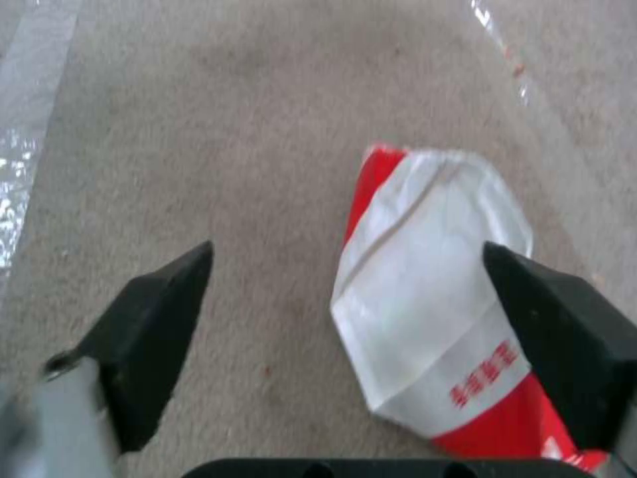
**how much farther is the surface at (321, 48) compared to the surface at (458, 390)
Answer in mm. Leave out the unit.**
153

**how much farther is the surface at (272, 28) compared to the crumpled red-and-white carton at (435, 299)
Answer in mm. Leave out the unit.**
156

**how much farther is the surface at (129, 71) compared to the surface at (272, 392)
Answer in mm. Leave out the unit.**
97

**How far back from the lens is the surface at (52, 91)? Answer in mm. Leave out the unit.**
255

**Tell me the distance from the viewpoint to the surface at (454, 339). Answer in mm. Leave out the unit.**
144

